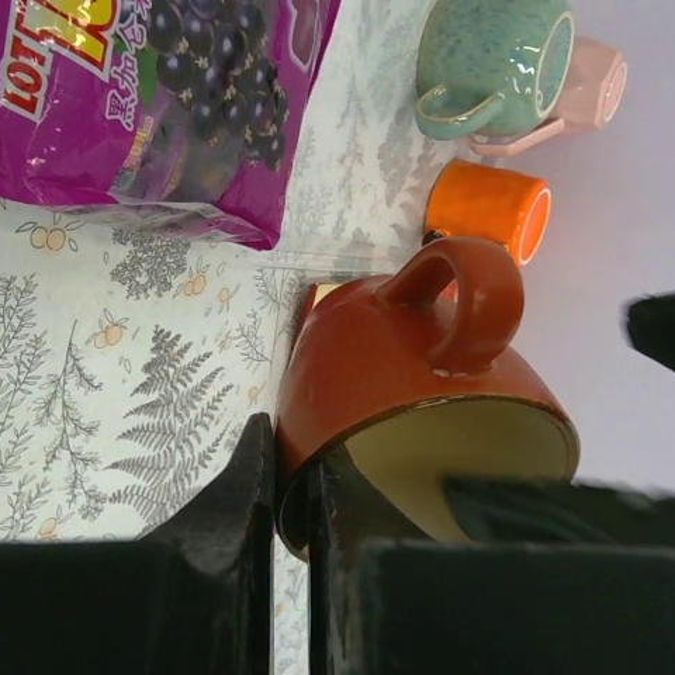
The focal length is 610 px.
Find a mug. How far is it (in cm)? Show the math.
Location: (494, 49)
Opposite edges: (416, 69), (567, 69)
Span in the image = 567 − 416 = 151 px
Physical span ≈ 11.0 cm
Distance = focal length × physical span ÷ span in the image = 610 × 11.0 ÷ 151 = 44.4 cm
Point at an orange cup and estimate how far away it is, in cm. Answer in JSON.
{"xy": [490, 203], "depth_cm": 51.7}
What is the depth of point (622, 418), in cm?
56.8
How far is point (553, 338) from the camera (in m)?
0.60
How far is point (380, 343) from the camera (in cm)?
12.0
